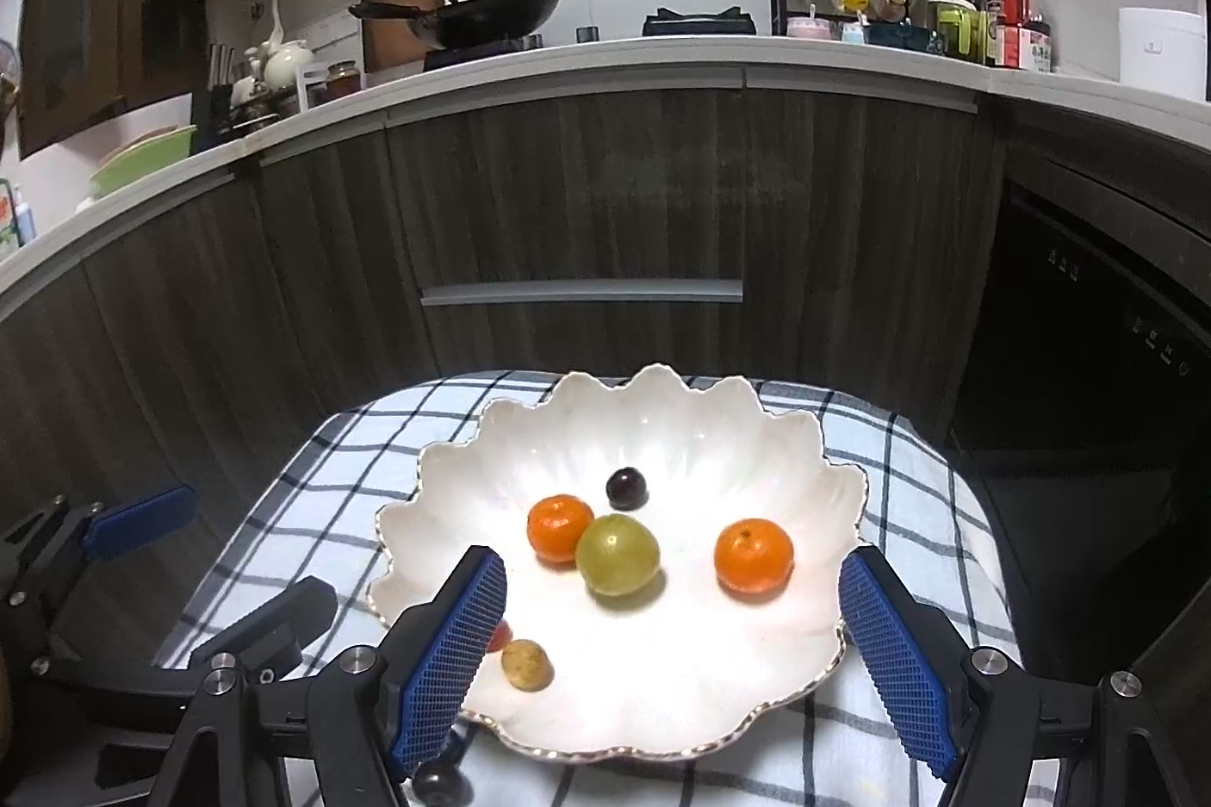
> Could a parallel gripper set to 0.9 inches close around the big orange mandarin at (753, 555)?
no
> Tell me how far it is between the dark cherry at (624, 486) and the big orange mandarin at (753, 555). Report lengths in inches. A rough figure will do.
~4 inches
